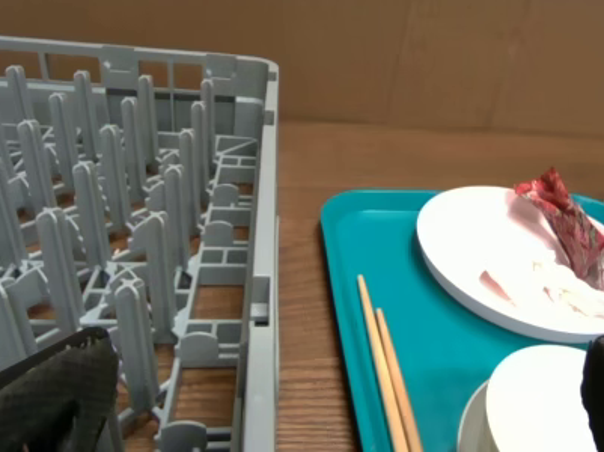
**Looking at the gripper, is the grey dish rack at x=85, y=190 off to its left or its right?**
Left for the grey dish rack at x=85, y=190.

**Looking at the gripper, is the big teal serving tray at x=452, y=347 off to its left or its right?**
Right for the big teal serving tray at x=452, y=347.

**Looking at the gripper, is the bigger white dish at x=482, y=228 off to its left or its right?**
Right for the bigger white dish at x=482, y=228.

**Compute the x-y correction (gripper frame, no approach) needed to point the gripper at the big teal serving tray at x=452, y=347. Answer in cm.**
The gripper should go 6.6 centimeters right and 16.7 centimeters down.

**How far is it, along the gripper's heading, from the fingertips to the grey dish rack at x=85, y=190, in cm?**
19.3 centimeters along the approach axis.

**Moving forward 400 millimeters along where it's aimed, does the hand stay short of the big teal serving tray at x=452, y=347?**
No.

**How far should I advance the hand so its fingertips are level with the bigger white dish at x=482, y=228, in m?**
That'd be 0.302 meters.

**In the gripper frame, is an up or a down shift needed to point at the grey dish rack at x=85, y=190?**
In the gripper's own frame, the vertical direction toward the grey dish rack at x=85, y=190 is down.

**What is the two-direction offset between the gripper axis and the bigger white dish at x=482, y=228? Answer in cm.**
To line the gripper up with the bigger white dish at x=482, y=228 in its own frame, it should move 11.6 centimeters right and 15.6 centimeters down.

